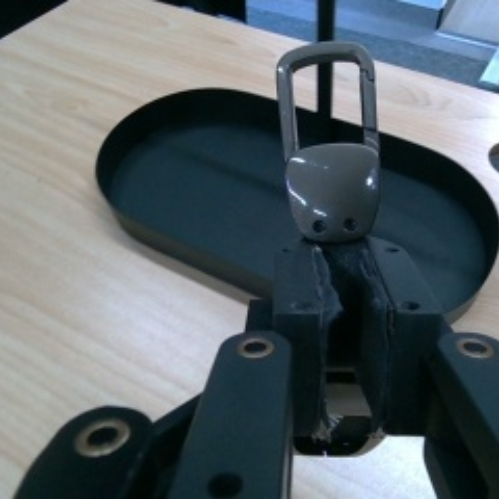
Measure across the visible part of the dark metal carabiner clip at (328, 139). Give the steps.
Actual span ≈ 4.8 cm
Endpoints: (323, 42), (335, 241)
Apparent span = √((335 - 323)² + (241 - 42)²) = 199 px
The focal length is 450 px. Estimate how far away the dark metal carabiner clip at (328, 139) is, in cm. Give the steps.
Depth = focal length × actual span / apparent span = 450 × 4.8 / 199 = 10.9 cm
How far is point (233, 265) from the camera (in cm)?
27.8
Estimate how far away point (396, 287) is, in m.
0.086
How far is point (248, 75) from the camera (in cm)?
44.7
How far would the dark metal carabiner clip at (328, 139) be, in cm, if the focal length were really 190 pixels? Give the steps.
Depth = focal length × actual span / apparent span = 190 × 4.8 / 199 = 4.6 cm
